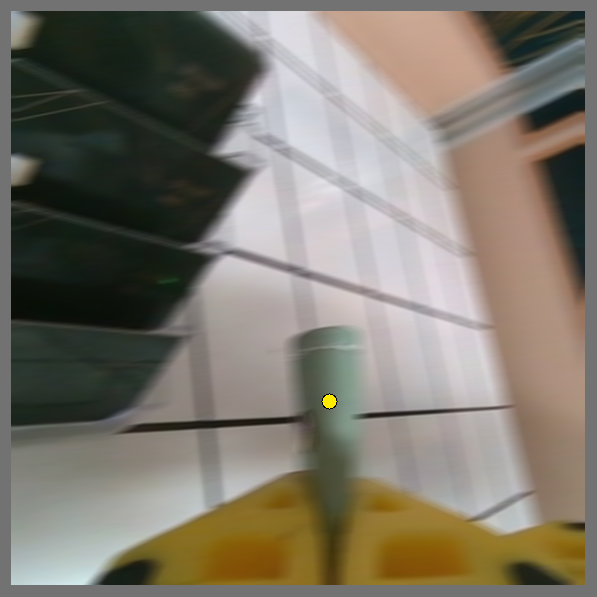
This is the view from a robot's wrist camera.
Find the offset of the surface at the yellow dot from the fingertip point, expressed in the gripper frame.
Move 0.1 cm to the right, 2.1 cm up and 0.2 cm forward.
